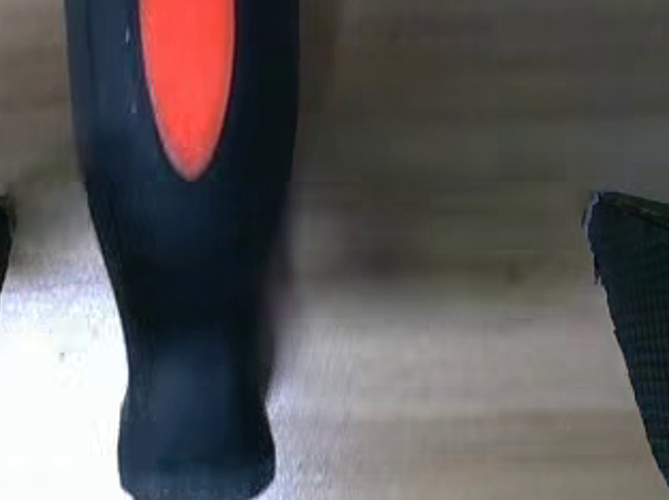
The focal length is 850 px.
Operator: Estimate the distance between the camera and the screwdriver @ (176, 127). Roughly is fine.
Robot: 3 in
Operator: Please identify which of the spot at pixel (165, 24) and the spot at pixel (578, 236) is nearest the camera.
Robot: The spot at pixel (165, 24)
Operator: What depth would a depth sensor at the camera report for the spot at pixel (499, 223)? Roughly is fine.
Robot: 4 in
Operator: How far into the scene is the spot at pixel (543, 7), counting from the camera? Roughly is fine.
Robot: 4 in
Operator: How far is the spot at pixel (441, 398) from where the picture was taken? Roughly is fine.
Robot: 5 in
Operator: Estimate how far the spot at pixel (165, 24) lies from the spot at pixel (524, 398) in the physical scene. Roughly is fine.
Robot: 3 in
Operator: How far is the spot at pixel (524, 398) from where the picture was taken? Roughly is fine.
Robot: 5 in
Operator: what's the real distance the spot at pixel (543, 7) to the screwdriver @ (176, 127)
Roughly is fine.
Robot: 2 in
